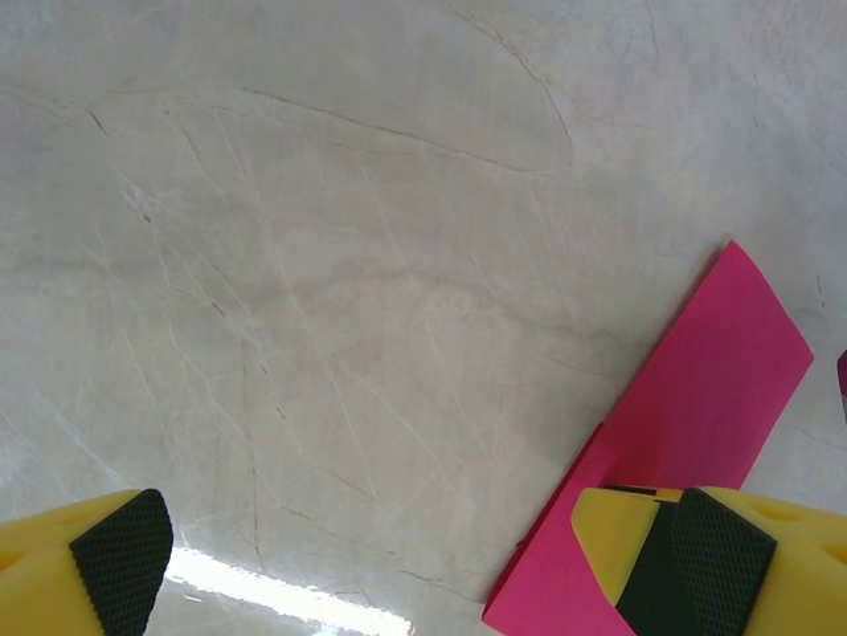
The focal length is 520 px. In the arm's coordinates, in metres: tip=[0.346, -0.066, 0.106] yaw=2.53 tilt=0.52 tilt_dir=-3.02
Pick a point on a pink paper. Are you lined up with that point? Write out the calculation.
Pink paper: at (695, 416)
Going straight down, the gripper lands at: (315, 398)
Error right in the picture ≈ 0.173 m
Error up in the picture ≈ -0.026 m
Picture right, in the arm's axes = (cos(yaw), sin(yaw)) = (cos(2.53), sin(2.53)) = (-0.819, 0.574)
Picture up, in the arm's axes = (-sin(yaw), cos(yaw)) = (-0.574, -0.819)
Move = error right × picture right + error up × picture up = 0.173 × (-0.819, 0.574) + (-0.026) × (-0.574, -0.819) = (-0.127, 0.121) m
Target = tip + move = (0.346, -0.066) + (-0.127, 0.121) = (0.219, 0.055) m
Distance to move = √((-0.127)² + 0.121²) = 0.175 m
Lined up (within 0.02 m)? 0.175 ≥ 0.02, so no
